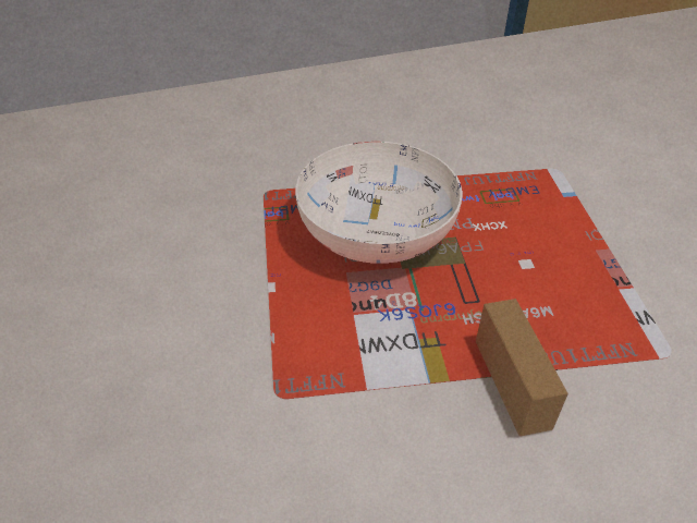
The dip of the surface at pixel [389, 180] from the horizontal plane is 46 deg.
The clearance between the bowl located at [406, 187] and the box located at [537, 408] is 3.5 in.
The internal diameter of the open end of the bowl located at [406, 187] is 6.5 in.
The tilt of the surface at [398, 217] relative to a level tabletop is 2 deg.
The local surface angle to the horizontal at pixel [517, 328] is 0 deg.
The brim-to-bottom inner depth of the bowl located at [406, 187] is 2.3 in.
